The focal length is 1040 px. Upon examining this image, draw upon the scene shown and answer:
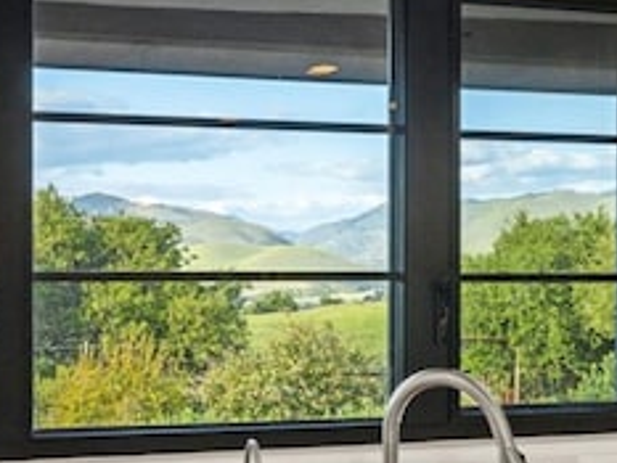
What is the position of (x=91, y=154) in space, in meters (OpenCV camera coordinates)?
(-0.42, -0.15, 1.97)

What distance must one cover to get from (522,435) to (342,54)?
34.0 inches

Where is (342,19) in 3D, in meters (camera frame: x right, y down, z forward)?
(0.06, -0.43, 2.17)

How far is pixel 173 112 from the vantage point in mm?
2032

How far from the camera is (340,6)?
2.17 m

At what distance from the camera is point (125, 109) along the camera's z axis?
200 centimetres

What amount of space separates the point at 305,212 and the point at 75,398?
59cm

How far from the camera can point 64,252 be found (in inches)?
76.3

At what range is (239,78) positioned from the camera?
2.09 meters

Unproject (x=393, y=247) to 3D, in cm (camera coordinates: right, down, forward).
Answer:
(17, 3, 218)

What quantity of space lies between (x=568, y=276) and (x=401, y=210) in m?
0.41

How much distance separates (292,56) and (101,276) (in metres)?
0.59

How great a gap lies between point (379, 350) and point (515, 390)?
0.31 metres

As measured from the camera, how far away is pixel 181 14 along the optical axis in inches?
81.0

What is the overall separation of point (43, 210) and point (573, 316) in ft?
3.76

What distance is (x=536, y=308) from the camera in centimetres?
228

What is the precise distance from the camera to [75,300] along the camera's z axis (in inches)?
76.3

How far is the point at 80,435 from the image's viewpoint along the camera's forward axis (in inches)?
75.1
